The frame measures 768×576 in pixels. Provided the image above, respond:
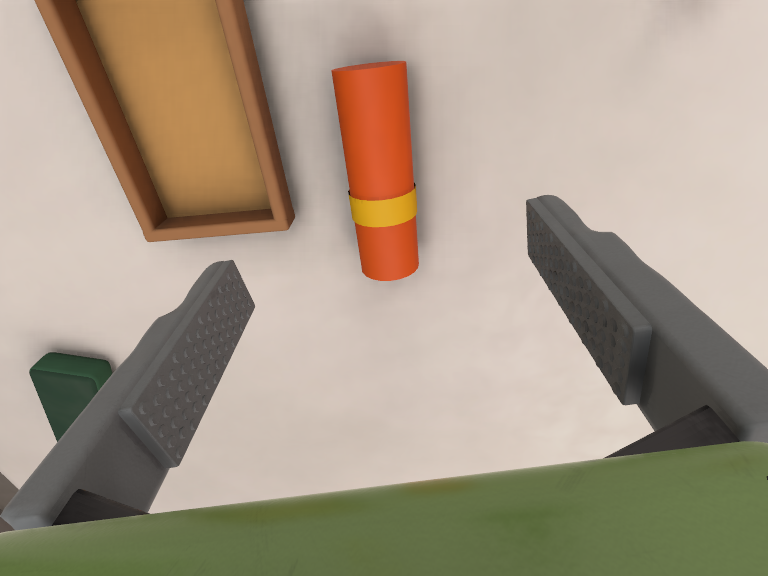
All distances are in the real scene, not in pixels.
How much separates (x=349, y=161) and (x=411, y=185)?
0.035 m

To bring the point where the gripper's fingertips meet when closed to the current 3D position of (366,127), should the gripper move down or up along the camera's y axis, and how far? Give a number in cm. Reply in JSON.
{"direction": "up", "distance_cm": 6.5}

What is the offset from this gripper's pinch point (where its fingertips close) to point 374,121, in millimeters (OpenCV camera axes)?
(-3, -67, 41)

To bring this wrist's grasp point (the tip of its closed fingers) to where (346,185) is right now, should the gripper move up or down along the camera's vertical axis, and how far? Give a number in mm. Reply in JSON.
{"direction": "up", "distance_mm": 51}

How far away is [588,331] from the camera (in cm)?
9.9

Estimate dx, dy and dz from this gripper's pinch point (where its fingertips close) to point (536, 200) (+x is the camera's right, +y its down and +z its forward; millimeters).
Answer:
(52, -18, -15)

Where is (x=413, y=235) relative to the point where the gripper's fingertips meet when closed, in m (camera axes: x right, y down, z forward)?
(0.019, -0.019, 0.083)

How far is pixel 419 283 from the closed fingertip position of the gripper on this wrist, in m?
0.135

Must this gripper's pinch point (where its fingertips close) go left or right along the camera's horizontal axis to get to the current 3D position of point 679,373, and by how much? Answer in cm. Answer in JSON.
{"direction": "right", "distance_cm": 5.2}

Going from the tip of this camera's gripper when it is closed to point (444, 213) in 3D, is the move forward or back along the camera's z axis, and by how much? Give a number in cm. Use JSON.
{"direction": "forward", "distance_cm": 10.3}

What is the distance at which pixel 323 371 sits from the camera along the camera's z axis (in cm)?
32.6

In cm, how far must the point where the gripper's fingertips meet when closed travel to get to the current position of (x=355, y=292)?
13.9

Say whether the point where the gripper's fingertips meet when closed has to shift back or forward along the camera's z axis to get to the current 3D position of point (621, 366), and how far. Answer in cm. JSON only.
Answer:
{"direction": "back", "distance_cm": 6.3}

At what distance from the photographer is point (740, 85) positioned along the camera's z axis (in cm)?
20.7

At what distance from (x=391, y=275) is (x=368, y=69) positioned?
10.6 cm

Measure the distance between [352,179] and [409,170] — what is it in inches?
1.19

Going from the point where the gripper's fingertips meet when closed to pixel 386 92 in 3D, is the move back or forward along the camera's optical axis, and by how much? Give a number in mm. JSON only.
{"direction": "forward", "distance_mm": 36}

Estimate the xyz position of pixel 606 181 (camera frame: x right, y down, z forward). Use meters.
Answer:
(0.131, -0.063, 0.236)

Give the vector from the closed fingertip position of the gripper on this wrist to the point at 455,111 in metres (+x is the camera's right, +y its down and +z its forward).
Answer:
(0.040, -0.085, 0.071)

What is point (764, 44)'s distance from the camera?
0.647ft
